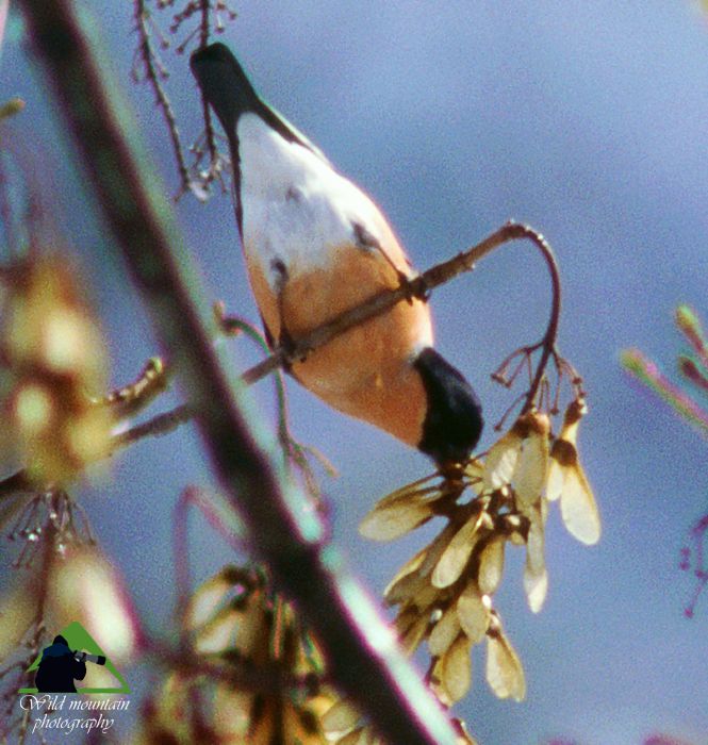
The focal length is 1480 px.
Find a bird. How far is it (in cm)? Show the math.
Location: (333, 276)
Endpoints: (199, 49), (448, 464)
Size in the image = sqrt((448 - 199)^2 + (464 - 49)^2) = 484 px
Real size: about 15.0 cm
Distance from the camera = focal length * real size / size in the image = 1480 * 15.0 / 484 = 45.9 cm
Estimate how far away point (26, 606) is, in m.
0.25
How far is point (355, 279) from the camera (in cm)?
44.3
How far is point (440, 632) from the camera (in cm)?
27.7
